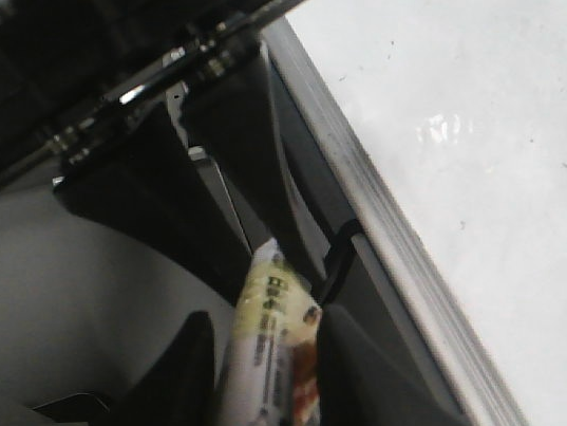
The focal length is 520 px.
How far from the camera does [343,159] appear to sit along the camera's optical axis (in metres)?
0.28

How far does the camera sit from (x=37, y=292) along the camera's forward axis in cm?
122.0

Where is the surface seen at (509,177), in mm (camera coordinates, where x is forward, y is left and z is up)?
(230, -98, 16)

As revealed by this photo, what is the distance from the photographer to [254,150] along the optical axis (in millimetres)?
131

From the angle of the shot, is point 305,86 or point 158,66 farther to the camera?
point 305,86

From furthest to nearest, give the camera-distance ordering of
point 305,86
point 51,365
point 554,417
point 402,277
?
point 51,365 → point 305,86 → point 402,277 → point 554,417

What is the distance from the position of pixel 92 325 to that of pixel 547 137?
1144 mm

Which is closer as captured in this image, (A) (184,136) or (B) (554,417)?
(A) (184,136)

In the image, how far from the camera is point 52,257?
1.27 metres

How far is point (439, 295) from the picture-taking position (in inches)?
9.27

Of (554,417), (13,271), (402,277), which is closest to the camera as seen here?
(554,417)

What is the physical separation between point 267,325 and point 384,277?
0.490 feet

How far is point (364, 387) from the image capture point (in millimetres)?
81

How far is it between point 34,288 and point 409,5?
1190 mm

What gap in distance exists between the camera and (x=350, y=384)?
0.08m

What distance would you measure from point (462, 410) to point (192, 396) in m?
0.17

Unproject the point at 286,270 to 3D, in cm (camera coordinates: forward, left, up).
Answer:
(14.4, -0.1, -1.6)

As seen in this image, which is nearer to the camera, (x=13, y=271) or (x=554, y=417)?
(x=554, y=417)

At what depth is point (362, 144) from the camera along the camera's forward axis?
278 millimetres

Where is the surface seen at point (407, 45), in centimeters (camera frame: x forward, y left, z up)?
(27.4, -6.5, 8.8)

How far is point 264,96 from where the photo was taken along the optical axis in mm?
126

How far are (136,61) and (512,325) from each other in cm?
18.2

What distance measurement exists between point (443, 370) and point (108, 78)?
0.598ft
